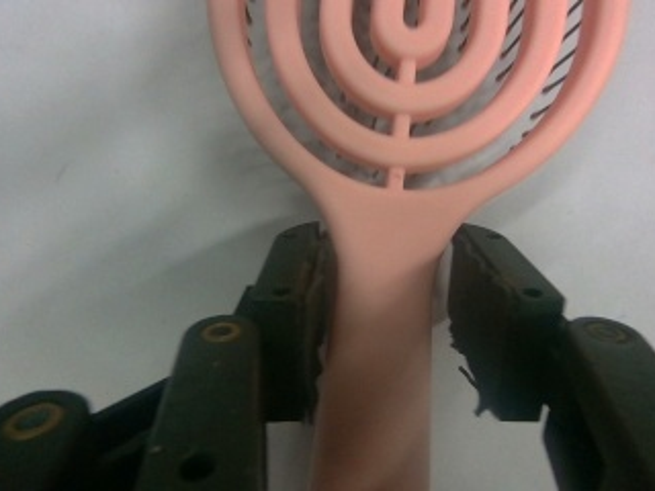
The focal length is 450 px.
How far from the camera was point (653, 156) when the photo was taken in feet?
0.35

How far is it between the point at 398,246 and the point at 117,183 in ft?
0.24

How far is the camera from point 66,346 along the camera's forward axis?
0.11 m

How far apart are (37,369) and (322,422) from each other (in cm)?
8.0

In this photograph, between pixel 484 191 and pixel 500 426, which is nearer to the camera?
pixel 484 191

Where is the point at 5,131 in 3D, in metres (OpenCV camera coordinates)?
(-0.080, -0.028, 0.113)

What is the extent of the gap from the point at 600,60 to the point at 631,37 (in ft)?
0.18

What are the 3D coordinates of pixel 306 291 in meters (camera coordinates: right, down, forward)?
(-0.003, 0.007, 0.071)

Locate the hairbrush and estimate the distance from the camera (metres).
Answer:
(394, 205), 0.077 metres

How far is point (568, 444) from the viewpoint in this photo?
2.40 inches

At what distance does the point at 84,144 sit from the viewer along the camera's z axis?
0.11 metres

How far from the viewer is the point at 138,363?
0.11 m

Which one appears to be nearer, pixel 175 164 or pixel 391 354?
pixel 391 354

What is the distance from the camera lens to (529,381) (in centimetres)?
6.9

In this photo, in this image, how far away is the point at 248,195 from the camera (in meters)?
0.11

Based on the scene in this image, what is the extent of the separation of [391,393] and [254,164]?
64 mm

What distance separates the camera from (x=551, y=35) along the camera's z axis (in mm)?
71
